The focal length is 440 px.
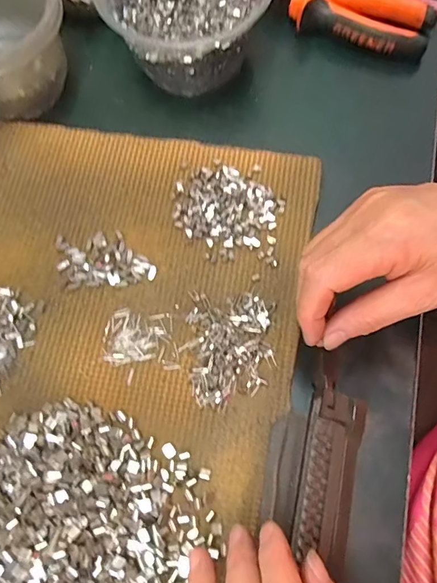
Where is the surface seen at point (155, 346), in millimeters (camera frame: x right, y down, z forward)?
(-43, 40, 301)

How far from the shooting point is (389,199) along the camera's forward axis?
0.744 ft

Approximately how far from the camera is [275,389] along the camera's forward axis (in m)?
0.283

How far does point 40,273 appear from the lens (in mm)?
331

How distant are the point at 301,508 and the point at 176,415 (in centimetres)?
9.8

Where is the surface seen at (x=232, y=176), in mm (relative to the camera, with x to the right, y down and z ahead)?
(12, -84, 356)

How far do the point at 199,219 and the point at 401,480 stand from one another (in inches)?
9.09

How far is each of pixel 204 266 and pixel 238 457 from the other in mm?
138

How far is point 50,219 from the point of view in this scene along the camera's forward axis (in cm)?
35.0

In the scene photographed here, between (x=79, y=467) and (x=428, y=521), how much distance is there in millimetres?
255

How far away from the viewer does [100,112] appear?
418 mm

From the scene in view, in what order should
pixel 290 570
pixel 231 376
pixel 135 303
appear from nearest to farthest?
1. pixel 290 570
2. pixel 231 376
3. pixel 135 303

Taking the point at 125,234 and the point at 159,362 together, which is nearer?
the point at 159,362

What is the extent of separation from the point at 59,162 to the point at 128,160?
5.4 centimetres

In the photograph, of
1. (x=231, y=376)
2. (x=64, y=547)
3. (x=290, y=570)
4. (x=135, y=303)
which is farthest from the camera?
(x=135, y=303)

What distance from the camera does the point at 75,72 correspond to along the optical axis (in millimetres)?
424

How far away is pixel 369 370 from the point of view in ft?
0.958

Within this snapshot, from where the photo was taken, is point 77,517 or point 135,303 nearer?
point 77,517

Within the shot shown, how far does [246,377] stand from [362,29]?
0.318 meters

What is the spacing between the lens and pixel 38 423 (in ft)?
0.912

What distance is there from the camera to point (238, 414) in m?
0.277

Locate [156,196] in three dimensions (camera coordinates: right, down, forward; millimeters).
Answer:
(-47, -69, 357)
